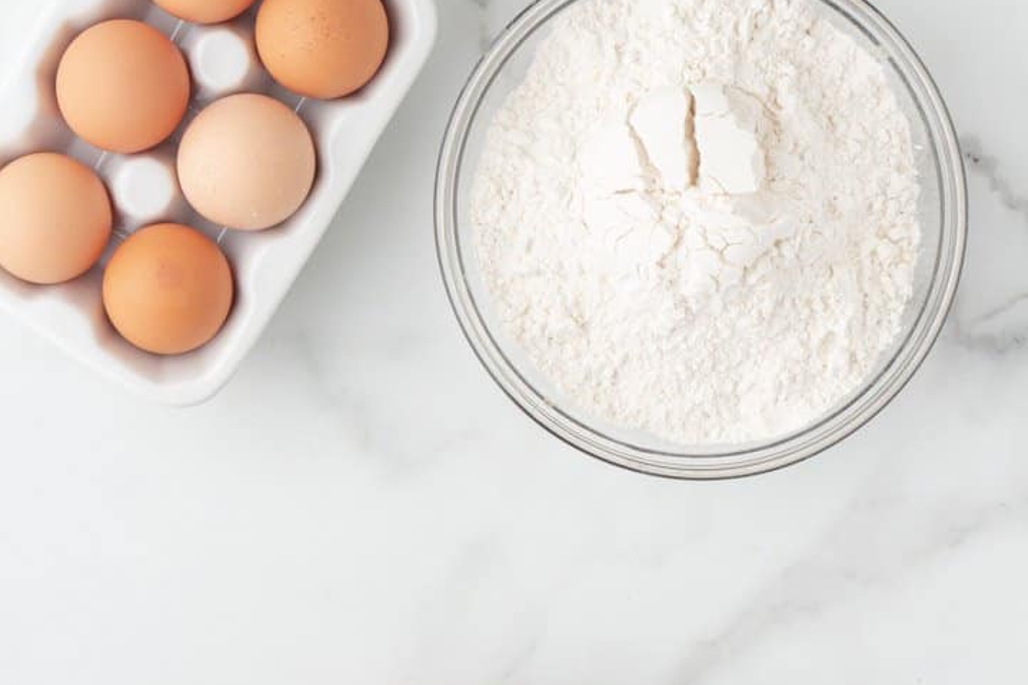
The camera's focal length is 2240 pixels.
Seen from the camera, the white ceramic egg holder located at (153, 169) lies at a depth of 0.75 metres.
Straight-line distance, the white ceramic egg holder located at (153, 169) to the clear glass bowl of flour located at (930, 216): 0.26 metres.
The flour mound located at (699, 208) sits 0.70 metres from the camera.
